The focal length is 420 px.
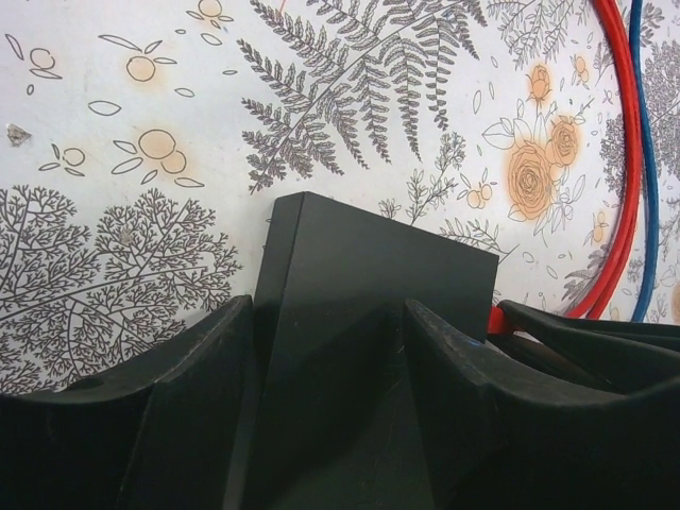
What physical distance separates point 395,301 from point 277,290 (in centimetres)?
4.7

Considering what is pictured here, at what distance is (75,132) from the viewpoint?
0.125m

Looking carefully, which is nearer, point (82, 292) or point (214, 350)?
point (214, 350)

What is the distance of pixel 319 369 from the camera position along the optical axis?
13.9 cm

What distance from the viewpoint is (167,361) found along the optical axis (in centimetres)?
8.8

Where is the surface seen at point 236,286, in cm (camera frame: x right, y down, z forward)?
(-3.5, 1.0, 15.1)

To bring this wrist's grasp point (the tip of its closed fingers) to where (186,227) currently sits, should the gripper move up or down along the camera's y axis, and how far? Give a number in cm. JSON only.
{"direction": "up", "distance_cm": 2.9}

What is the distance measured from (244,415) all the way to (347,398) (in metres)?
0.036

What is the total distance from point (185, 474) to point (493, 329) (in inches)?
6.21

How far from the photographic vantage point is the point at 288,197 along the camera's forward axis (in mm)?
146

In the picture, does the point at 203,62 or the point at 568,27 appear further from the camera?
the point at 568,27

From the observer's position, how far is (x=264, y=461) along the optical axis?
0.426ft

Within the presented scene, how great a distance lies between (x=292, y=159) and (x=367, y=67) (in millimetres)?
55

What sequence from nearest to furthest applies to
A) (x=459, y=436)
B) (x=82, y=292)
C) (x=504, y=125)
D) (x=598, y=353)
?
1. (x=459, y=436)
2. (x=82, y=292)
3. (x=598, y=353)
4. (x=504, y=125)

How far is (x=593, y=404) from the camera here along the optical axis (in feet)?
0.141

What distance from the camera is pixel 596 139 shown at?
0.267m

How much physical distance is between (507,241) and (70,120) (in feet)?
0.669

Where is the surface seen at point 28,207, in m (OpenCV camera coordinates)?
(-0.088, -0.015, 0.119)

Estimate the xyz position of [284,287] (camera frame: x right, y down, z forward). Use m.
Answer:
(-0.015, 0.009, 0.131)

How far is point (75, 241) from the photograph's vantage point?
12.6cm

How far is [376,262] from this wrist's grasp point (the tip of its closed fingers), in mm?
24

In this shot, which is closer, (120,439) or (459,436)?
(120,439)

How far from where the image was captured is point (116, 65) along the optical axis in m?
0.130

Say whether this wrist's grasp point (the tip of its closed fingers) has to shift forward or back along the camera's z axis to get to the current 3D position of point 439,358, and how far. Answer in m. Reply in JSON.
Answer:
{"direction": "back", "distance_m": 0.047}

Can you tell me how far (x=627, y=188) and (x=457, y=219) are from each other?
16.6cm

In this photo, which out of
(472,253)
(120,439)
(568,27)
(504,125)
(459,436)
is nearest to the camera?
(120,439)

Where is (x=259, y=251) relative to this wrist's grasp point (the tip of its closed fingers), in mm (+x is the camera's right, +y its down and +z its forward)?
(-25, -21, 6)
